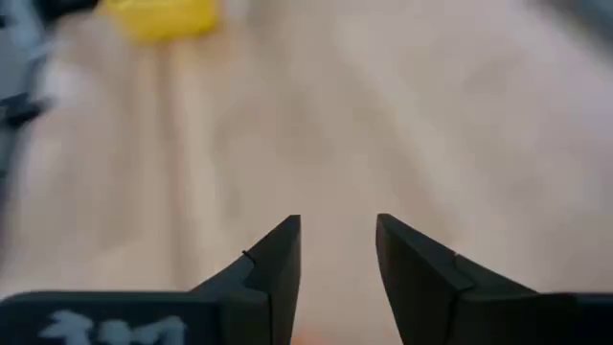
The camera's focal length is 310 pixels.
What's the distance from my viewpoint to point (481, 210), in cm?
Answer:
26.9 cm
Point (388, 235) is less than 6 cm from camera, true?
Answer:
nope
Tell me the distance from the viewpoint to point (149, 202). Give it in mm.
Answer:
309 mm
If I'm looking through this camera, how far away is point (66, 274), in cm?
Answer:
27.8 cm
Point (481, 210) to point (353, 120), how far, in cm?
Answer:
15.3 cm
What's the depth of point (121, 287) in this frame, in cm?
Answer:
26.7 cm
